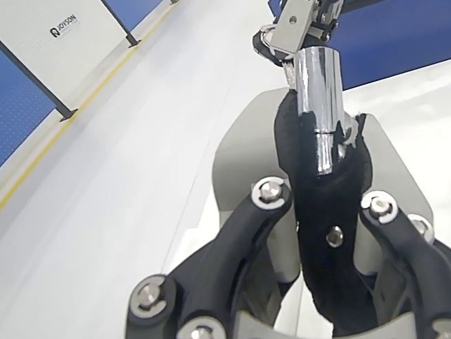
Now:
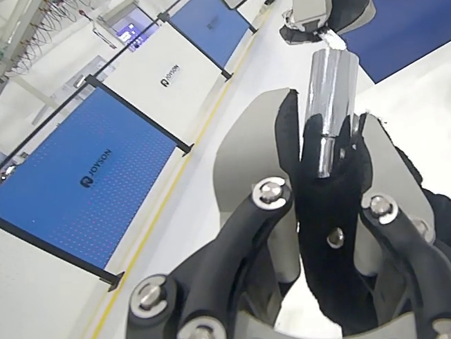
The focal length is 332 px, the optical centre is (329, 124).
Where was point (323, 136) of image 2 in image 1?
moved
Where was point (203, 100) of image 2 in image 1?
[97, 62]
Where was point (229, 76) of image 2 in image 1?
[134, 43]
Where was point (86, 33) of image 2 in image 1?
out of view
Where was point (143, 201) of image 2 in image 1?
[1, 165]
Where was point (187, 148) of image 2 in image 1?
[68, 113]
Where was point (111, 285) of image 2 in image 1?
out of view
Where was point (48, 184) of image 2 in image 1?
out of view
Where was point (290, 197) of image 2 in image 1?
on the gripper
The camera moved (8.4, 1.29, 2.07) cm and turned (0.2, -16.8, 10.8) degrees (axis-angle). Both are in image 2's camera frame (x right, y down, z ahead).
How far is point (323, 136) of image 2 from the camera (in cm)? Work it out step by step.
In image 1: it moved, so can't triangulate
Depth ~ 11.8 cm
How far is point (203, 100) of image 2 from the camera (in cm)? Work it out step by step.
In image 1: (97, 62)
Lens distortion: too large to triangulate
Depth ~ 428.4 cm
